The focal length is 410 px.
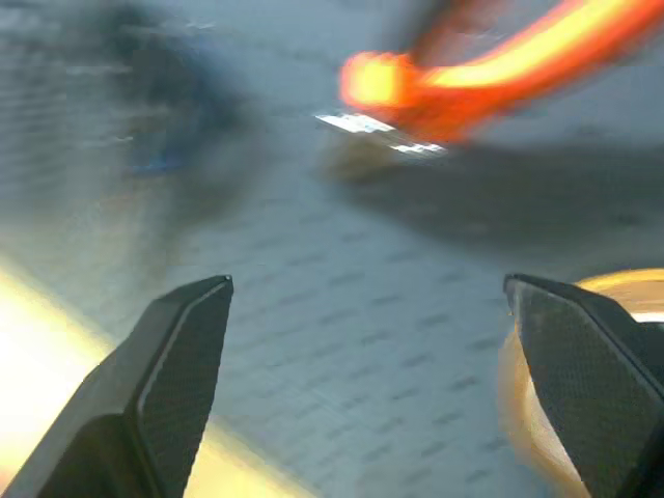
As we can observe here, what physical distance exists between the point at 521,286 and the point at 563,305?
0.017 metres

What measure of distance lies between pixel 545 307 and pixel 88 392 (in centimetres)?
8.6

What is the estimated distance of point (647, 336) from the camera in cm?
6.7

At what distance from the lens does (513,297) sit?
0.100m

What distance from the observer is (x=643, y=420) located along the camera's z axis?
6.1 cm

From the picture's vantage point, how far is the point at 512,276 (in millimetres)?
102

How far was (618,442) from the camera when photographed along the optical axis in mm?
64

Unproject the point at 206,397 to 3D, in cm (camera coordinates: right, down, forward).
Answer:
(-2.4, 3.0, 8.3)

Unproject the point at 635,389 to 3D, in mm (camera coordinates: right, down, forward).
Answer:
(46, 21, 60)

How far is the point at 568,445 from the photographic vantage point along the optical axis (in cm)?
7.8

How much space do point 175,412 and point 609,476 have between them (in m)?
0.072

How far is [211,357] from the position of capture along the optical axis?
0.283 feet

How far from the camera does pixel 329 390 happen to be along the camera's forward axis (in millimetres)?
272

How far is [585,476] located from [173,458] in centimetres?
7.2

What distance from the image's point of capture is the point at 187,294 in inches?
3.19

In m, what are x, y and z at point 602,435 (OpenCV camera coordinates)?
(0.046, 0.031, 0.068)
